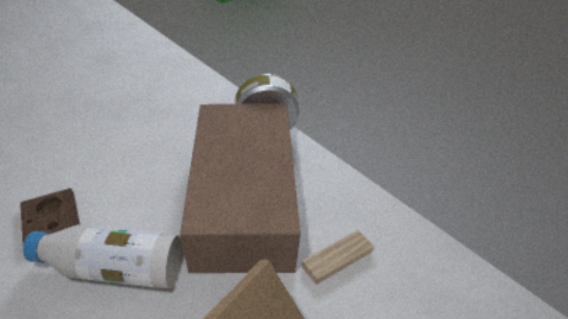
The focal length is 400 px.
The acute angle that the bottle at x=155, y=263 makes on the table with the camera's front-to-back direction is 88 degrees.
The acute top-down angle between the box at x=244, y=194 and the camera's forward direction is 6 degrees.
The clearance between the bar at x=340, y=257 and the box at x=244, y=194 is 0.6 centimeters.
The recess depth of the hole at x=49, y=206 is 0.9 centimeters.
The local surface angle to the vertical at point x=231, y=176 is 90 degrees.
